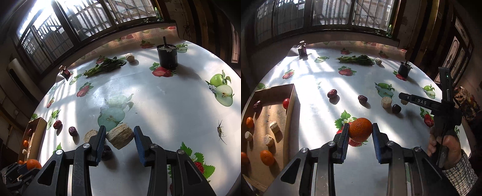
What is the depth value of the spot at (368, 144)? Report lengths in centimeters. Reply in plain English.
From the viewpoint of this photo, the spot at (368, 144) is 18.3 centimetres away.
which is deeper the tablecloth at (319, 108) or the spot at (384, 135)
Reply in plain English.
Of the tablecloth at (319, 108) and the spot at (384, 135), the one with the larger depth is the tablecloth at (319, 108).
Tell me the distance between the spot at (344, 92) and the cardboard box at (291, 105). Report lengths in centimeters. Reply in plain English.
distance from the spot at (344, 92) to the cardboard box at (291, 105) is roughly 16.3 centimetres
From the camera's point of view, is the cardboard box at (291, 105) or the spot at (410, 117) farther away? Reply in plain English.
Of the spot at (410, 117) and the cardboard box at (291, 105), the camera is farther from the spot at (410, 117).
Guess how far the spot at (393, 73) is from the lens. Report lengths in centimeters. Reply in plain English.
From where the picture was taken, the spot at (393, 73) is about 42.4 centimetres away.
